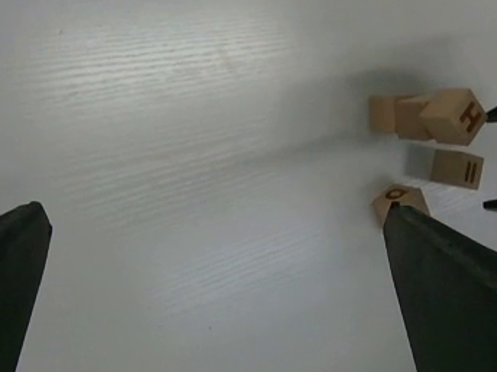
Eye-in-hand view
Input: If a banner gradually covered the image from the top down, which of the plain wooden cube seen at (x=402, y=194) or the small wood block seen at (x=454, y=117) would be hidden first?
Output: the small wood block
Input: From the camera's view, which way, right or left, would the gripper need to slide to meet the plain wooden cube seen at (x=402, y=194)?
Output: right
Input: For someone standing behind the camera and looking the same way, is the plain wooden cube seen at (x=402, y=194) to their left or right?
Output: right
